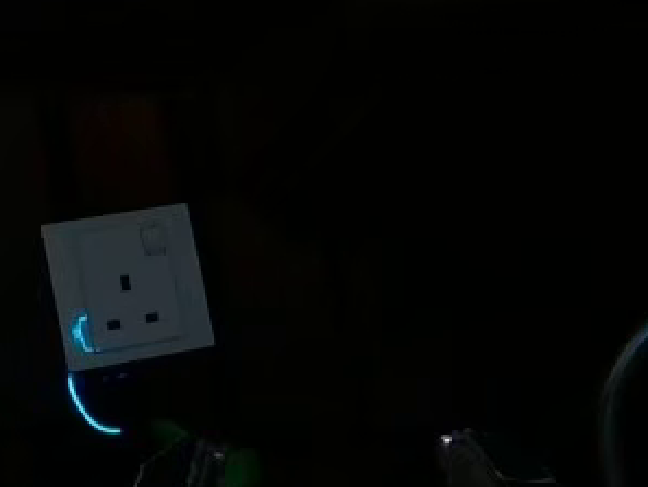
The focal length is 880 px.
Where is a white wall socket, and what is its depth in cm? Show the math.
Position in the image: (127, 278)
Edges: (56, 299), (200, 271)
Apparent size = sqrt((200 - 56)^2 + (299 - 271)^2) = 147 px
Physical size ≈ 8.3 cm
Depth = focal length * physical size / apparent size = 880 * 8.3 / 147 = 49.7 cm
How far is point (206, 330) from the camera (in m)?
0.506
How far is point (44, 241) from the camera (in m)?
0.494
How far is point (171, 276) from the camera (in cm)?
50.4
